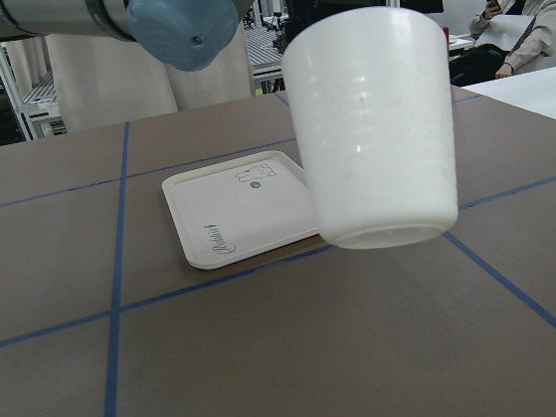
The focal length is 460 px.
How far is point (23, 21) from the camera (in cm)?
44.9
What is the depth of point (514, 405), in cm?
35.6
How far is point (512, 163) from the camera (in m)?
0.733
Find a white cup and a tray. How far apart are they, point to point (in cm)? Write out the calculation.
White cup: pixel (365, 72), depth ≈ 20.3 cm
Tray: pixel (242, 208), depth ≈ 69.6 cm
Offset in the image plane ≈ 16.3 cm
Depth offset = 69.6 - 20.3 = 49.3 cm
Straight-line distance = √(offset in the image plane² + depth offset²) = √(16.3² + 49.3²) = 51.9 cm
